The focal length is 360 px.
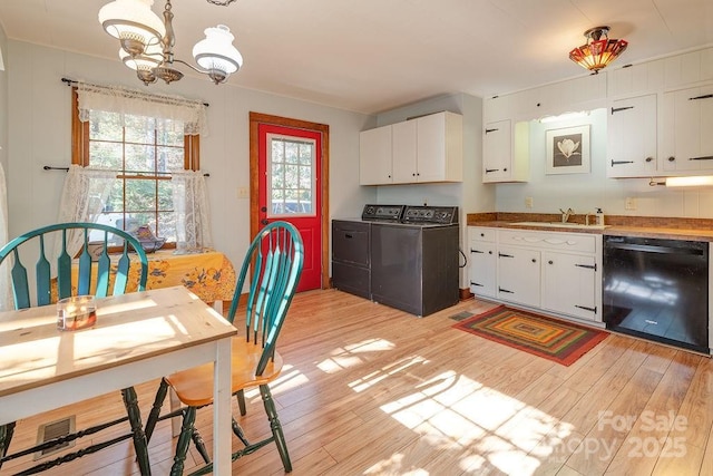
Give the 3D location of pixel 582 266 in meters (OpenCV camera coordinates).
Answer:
(1.98, 0.25, 3.18)

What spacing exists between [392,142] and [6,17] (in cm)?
343

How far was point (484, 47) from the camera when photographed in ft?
9.27

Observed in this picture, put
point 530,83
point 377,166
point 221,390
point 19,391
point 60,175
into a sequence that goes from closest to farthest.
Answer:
1. point 19,391
2. point 221,390
3. point 60,175
4. point 530,83
5. point 377,166

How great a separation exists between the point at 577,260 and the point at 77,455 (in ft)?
11.7

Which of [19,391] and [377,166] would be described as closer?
[19,391]

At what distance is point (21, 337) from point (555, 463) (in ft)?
6.62

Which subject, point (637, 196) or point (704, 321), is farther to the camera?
point (637, 196)

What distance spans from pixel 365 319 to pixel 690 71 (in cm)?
331

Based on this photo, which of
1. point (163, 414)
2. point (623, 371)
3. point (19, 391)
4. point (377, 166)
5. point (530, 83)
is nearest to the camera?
point (19, 391)

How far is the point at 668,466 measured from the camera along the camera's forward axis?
1.54m

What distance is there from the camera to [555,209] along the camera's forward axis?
391 cm

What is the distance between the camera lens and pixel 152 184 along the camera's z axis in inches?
130

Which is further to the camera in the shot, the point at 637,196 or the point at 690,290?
the point at 637,196

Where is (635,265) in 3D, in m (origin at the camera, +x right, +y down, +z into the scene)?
(2.21, 0.22, 2.87)

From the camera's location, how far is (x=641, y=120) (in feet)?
9.90

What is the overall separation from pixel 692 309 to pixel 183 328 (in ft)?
10.9

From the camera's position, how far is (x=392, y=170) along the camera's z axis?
14.5 ft

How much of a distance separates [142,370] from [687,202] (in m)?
4.02

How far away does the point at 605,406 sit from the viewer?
6.51ft

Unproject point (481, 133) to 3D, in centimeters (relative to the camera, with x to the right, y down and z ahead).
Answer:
(144, -121, 417)

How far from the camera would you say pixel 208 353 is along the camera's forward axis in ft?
3.68

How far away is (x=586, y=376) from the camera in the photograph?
2330 millimetres
